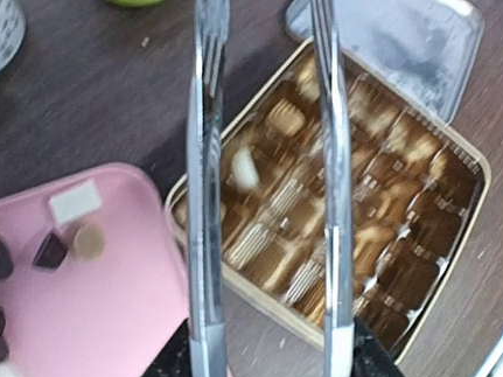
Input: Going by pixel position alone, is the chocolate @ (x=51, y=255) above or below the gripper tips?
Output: above
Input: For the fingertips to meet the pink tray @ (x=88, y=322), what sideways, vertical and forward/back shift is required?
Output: left by 5.0 inches; down by 5.2 inches; forward by 3.7 inches
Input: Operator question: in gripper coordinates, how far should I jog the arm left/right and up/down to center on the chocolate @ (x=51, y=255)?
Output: left by 5.8 inches; down by 3.2 inches
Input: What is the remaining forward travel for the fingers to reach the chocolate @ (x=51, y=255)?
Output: 4.3 inches
